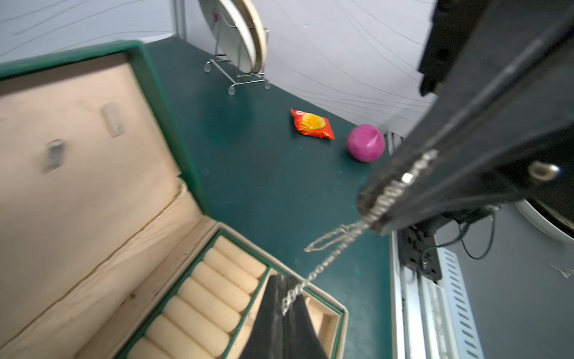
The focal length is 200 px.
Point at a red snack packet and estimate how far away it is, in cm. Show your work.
Location: (311, 125)
Opposite edges: (293, 120), (332, 130)
Size in the image = √((332 − 293)² + (130 − 120)²) = 40 px
Real size ≈ 10.1 cm
Distance = focal length × real size / size in the image = 200 × 10.1 / 40 = 50.5 cm
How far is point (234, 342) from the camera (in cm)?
17.1
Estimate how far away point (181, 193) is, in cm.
19.4
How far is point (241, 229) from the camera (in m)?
0.29
